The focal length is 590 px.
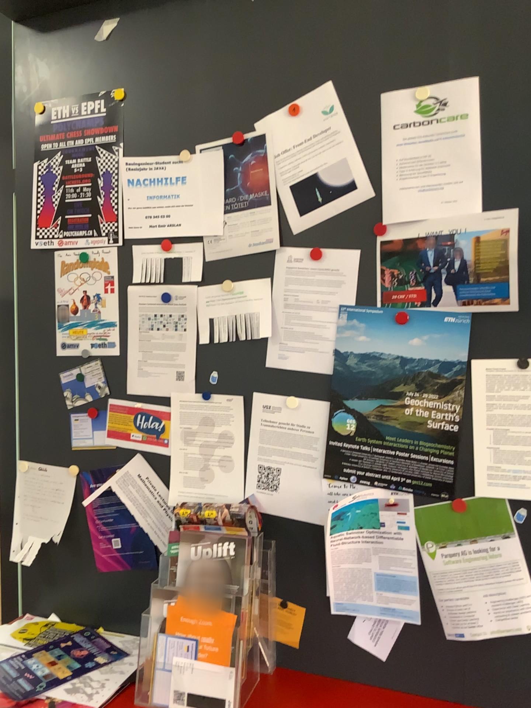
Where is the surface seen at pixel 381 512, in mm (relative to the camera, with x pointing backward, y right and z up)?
(-1347, 268, -378)

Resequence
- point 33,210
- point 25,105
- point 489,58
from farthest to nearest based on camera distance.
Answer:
point 25,105 > point 33,210 > point 489,58

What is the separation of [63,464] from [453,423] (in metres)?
1.10

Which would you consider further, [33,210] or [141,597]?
[33,210]

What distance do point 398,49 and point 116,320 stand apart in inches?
38.3

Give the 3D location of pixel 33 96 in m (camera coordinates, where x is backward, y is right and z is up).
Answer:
(-1.72, -0.68, 0.73)

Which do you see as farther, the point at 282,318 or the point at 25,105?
the point at 25,105

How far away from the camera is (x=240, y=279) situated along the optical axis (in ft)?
4.85

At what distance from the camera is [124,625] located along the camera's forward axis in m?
1.62

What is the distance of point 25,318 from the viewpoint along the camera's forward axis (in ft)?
7.35

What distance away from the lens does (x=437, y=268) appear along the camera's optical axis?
4.23 ft

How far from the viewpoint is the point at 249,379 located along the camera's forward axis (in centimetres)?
147

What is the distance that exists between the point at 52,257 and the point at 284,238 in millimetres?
708

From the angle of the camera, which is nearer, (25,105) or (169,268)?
(169,268)

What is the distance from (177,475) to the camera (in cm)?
156

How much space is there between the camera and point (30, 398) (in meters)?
2.24

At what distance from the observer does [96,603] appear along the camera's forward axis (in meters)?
1.65

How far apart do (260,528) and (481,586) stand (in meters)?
0.53

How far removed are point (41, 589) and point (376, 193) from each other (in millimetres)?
1439

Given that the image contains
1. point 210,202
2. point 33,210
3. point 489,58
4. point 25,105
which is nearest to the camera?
point 489,58

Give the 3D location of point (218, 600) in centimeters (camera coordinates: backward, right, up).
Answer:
(-134, -10, -58)

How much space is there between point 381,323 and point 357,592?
63 centimetres

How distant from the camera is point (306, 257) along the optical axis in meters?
1.41
